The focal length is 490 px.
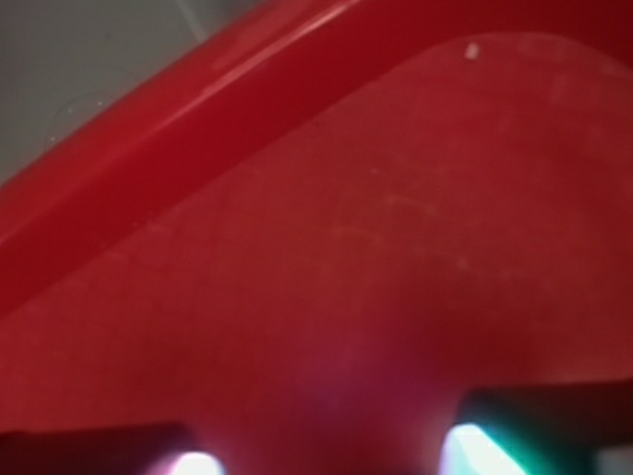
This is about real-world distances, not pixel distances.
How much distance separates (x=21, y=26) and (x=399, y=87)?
0.521 ft

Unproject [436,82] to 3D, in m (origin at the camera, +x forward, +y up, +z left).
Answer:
(0.091, 0.028, -0.022)

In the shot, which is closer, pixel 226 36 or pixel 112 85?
pixel 226 36

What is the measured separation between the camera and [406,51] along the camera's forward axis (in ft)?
0.299

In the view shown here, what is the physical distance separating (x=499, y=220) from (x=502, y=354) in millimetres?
24

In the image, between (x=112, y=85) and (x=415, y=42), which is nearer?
(x=415, y=42)

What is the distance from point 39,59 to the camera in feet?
0.584

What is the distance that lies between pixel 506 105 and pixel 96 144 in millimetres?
73

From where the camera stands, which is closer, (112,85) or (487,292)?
(487,292)

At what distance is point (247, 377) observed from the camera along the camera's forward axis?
9.3 cm

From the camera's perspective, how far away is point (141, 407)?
96 millimetres

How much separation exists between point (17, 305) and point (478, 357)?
0.093 metres

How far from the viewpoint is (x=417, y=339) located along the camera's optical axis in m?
0.088

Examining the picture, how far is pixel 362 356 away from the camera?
9.0cm

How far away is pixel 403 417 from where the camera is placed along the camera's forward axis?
0.087m

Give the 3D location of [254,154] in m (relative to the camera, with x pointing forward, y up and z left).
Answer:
(0.096, 0.016, 0.012)

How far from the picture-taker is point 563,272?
85 millimetres

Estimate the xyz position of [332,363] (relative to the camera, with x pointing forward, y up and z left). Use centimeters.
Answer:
(9.0, -2.3, -0.3)

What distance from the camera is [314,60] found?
87 mm

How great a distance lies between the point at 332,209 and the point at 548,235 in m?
0.039

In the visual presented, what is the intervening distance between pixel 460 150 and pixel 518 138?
1.0 cm
